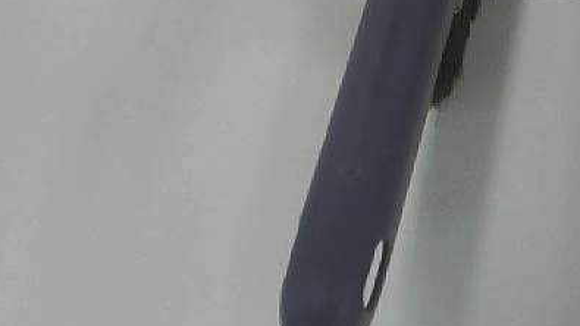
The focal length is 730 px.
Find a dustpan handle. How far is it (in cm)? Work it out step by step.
Pixel: (357, 194)
Endpoints: (335, 107), (420, 130)
Size in the image = sqrt((420 - 335)^2 + (130 - 107)^2) = 88 px
Actual size ≈ 2.7 cm
Distance from the camera = focal length * actual size / size in the image = 730 * 2.7 / 88 = 22.4 cm
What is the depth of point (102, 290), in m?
0.351
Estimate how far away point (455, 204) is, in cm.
34.2
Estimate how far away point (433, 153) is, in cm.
34.9
